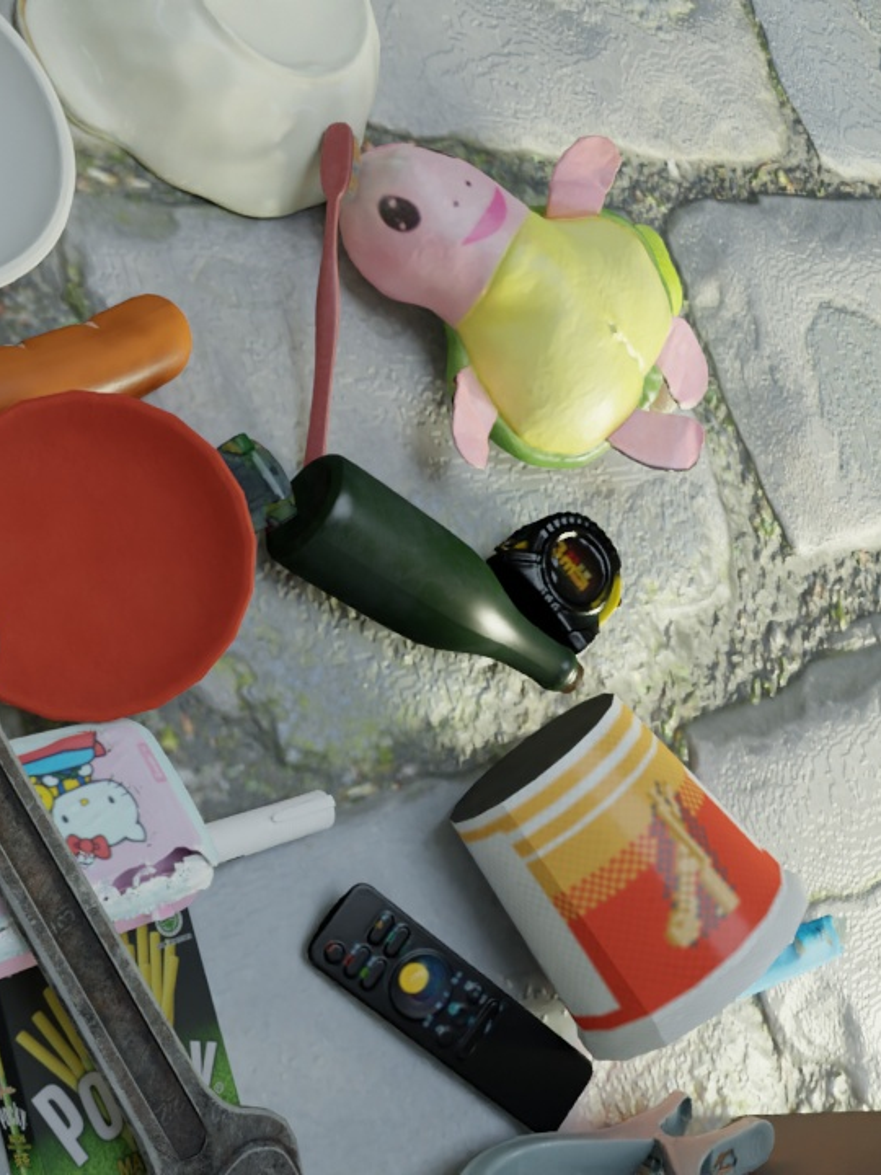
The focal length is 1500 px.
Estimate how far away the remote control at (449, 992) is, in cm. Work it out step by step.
Edge pixels: (326, 913), (573, 1107)
Actual size parallel to the image plane ≈ 13.6 cm
Size in the image = sqrt((573 - 326)^2 + (1107 - 913)^2) = 314 px
Depth = focal length * actual size / size in the image = 1500 * 13.6 / 314 = 65.0 cm
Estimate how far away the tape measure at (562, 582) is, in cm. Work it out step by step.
Edge pixels: (498, 543), (595, 639)
Actual size parallel to the image plane ≈ 6.9 cm
Size in the image = sqrt((595 - 498)^2 + (639 - 543)^2) = 136 px
Depth = focal length * actual size / size in the image = 1500 * 6.9 / 136 = 76.1 cm
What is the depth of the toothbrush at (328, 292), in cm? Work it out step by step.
Edge pixels: (341, 122), (324, 455)
Actual size parallel to the image plane ≈ 15.5 cm
Size in the image = sqrt((341 - 324)^2 + (455 - 122)^2) = 333 px
Depth = focal length * actual size / size in the image = 1500 * 15.5 / 333 = 69.8 cm
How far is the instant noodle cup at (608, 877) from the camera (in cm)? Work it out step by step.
Edge pixels: (533, 733), (719, 1013)
Actual size parallel to the image plane ≈ 15.2 cm
Size in the image = sqrt((719 - 533)^2 + (1013 - 733)^2) = 336 px
Depth = focal length * actual size / size in the image = 1500 * 15.2 / 336 = 67.9 cm
